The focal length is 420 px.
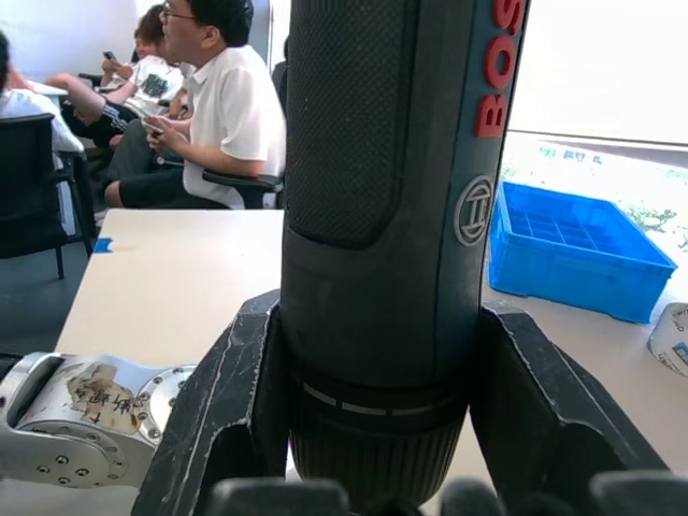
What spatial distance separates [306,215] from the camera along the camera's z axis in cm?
6.6

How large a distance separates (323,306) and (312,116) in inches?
1.14

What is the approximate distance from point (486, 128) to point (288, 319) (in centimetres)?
4.4

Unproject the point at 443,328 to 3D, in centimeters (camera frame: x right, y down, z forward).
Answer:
(1.6, 1.2, 6.8)

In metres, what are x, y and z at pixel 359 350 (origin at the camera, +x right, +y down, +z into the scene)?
(0.003, 0.015, 0.067)

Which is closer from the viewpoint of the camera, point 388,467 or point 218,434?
point 218,434

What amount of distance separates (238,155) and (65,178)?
51.0 centimetres

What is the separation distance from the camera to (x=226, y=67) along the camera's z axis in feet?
4.01

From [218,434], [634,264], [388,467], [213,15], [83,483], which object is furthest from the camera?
[213,15]

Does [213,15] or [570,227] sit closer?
[570,227]

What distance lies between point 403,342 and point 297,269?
0.02 meters

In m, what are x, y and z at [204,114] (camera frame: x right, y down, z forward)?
(-0.414, -0.421, 1.262)

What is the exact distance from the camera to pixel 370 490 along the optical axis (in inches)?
3.14

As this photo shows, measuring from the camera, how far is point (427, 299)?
65mm

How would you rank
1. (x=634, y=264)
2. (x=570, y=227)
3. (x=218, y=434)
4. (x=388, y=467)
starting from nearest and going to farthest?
(x=218, y=434)
(x=388, y=467)
(x=634, y=264)
(x=570, y=227)

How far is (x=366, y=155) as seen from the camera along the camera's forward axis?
5.9 cm

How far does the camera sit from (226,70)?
1218mm

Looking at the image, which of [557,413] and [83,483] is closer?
[557,413]

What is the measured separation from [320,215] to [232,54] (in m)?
1.34

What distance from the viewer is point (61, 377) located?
0.22 meters

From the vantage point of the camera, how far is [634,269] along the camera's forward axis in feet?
1.61

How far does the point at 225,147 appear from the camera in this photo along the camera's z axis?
123.5 centimetres

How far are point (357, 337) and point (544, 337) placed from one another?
1.24 inches
